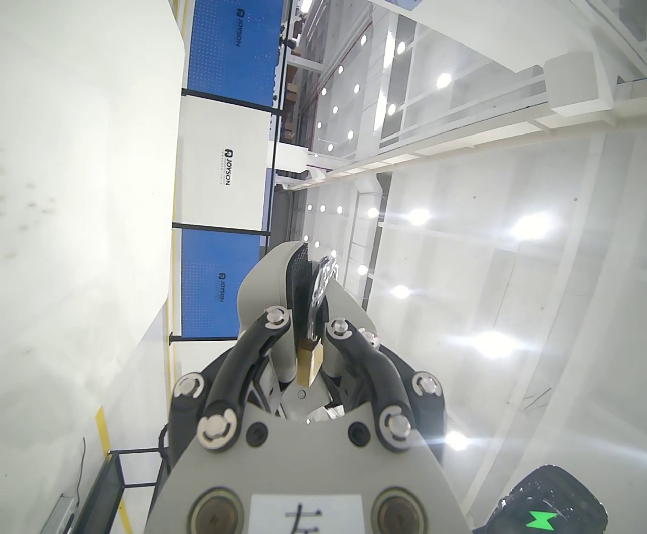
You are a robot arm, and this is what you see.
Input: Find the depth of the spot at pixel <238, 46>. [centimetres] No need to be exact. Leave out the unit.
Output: 239
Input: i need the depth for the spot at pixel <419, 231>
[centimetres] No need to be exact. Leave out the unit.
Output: 657
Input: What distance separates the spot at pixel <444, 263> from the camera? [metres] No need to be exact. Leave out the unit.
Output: 5.86
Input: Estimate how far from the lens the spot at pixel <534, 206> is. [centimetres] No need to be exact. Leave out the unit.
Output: 394
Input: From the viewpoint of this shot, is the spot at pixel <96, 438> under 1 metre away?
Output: No
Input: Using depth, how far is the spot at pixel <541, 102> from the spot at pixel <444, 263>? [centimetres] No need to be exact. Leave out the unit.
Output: 353
